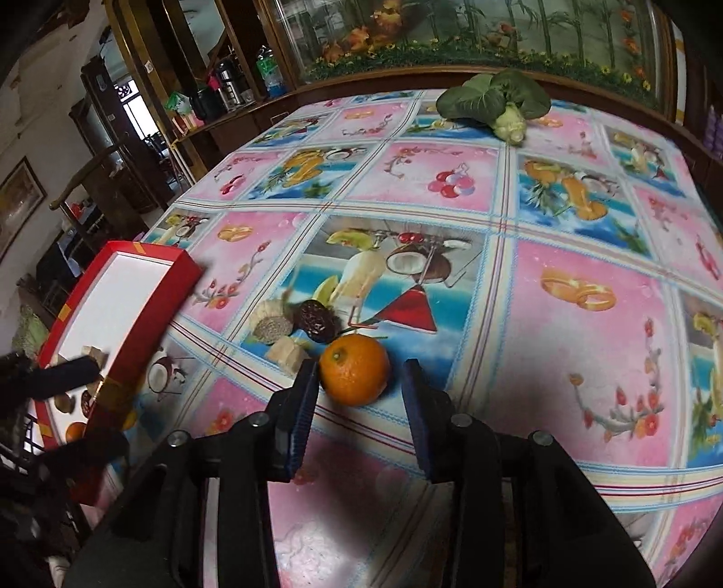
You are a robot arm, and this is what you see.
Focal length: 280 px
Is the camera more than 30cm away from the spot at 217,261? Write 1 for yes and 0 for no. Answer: 0
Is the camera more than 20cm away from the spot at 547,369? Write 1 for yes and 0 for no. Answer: 0
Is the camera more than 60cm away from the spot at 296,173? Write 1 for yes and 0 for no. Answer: 0
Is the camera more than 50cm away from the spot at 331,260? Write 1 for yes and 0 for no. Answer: 0
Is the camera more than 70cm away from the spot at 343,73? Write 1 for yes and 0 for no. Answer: 1
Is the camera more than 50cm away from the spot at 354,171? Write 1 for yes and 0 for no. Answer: 0
